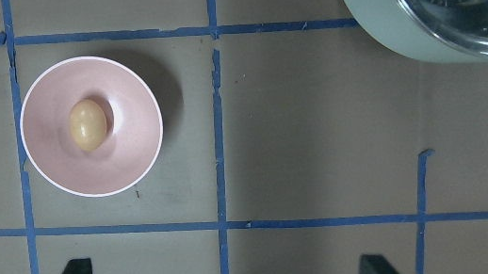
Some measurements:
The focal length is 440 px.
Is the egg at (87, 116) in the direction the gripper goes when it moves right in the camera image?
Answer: No.
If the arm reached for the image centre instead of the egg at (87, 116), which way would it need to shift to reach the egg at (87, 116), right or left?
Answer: Left.
